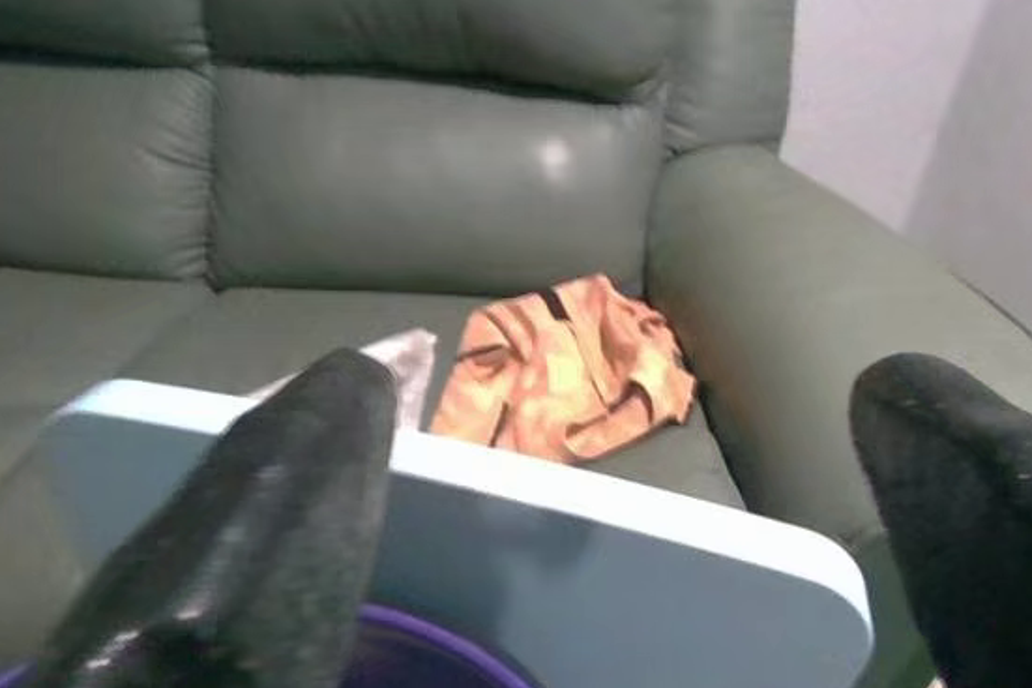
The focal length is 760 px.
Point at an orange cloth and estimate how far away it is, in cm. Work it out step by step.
Position in the image: (566, 373)
Edge pixels: (439, 409), (675, 343)
Size in the image = √((675 − 439)² + (409 − 343)²) = 245 px
Real size ≈ 23.6 cm
Depth = focal length × real size / size in the image = 760 × 23.6 / 245 = 73.2 cm
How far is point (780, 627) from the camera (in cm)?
30.4
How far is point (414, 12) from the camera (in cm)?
82.7
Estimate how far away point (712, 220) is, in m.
0.80
